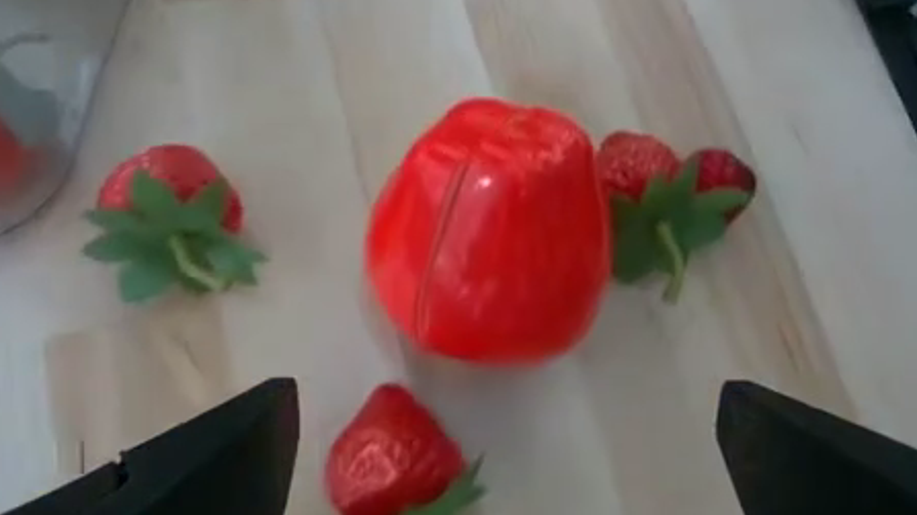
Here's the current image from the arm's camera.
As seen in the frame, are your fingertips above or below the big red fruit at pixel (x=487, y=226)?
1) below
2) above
1)
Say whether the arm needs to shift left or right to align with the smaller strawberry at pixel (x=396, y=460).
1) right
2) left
2)
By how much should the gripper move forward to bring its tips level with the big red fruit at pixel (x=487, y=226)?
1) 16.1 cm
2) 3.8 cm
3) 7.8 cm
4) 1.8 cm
2)
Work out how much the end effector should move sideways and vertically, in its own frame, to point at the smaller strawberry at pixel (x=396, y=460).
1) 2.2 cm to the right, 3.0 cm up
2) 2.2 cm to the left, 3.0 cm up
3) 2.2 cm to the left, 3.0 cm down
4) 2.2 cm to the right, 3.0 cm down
3)
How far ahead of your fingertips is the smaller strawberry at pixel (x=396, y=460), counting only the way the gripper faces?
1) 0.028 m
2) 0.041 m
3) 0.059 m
1)
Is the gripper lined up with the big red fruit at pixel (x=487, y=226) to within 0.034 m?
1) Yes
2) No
1)
